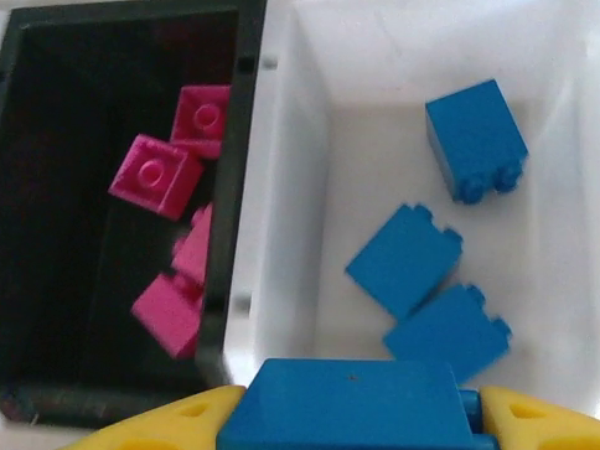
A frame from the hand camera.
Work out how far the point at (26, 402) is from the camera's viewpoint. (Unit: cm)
about 21.4 centimetres

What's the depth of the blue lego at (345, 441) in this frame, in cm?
about 6.3 centimetres

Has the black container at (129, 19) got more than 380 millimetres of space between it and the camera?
no

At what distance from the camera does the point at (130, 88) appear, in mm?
about 263 millimetres

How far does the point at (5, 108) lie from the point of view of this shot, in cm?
about 21.2 centimetres

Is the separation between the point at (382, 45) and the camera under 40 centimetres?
yes

